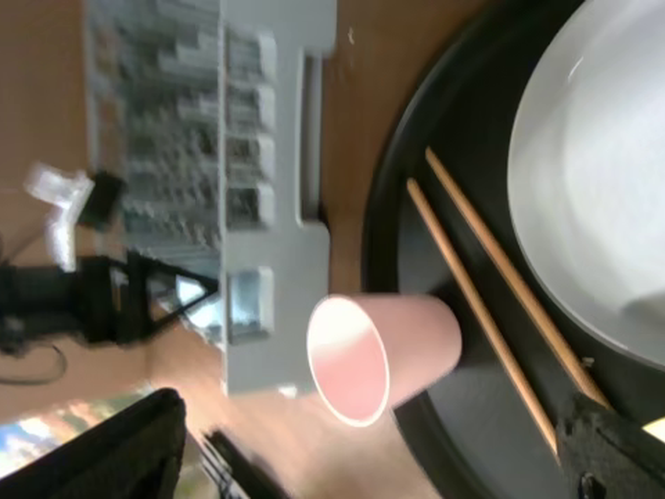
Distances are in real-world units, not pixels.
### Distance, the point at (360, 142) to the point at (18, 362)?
~77.8 centimeters.

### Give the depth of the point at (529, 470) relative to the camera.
~27.2 centimeters.

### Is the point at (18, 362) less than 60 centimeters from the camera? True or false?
False.

